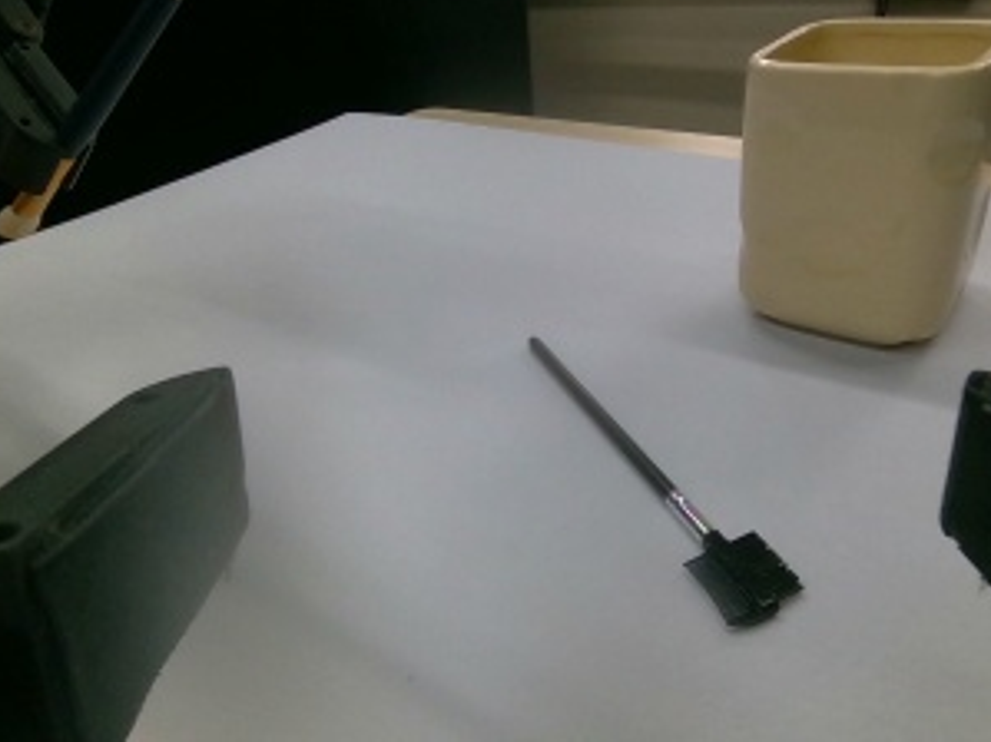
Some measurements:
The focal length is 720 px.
the cup @ (870,180) distance from the brush @ (638,452) (meters): 0.125
range to the cup (meters): 0.250
est. length of the cup (meters): 0.133
